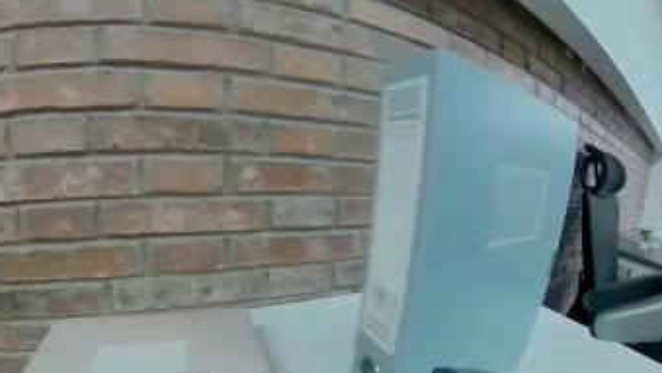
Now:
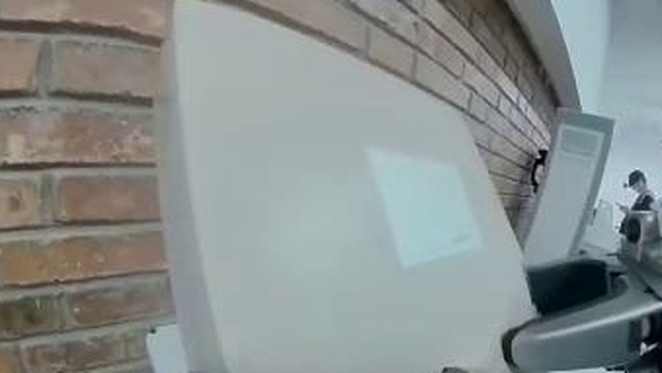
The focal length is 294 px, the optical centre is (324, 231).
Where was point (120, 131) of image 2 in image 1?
[57, 177]
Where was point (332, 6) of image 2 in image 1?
[223, 39]
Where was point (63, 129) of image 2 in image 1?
[23, 179]
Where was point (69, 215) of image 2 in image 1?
[32, 235]
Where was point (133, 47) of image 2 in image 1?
[59, 117]
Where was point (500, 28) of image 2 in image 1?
[484, 10]
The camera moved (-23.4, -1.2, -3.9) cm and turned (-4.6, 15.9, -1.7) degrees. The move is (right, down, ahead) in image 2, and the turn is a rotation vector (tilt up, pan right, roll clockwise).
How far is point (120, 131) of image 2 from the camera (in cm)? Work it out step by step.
In image 1: (57, 177)
Lens distortion: too large to triangulate
Estimated depth ≈ 23.4 cm
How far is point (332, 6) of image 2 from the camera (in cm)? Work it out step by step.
In image 1: (223, 39)
Lens distortion: too large to triangulate
Estimated depth ≈ 32.5 cm
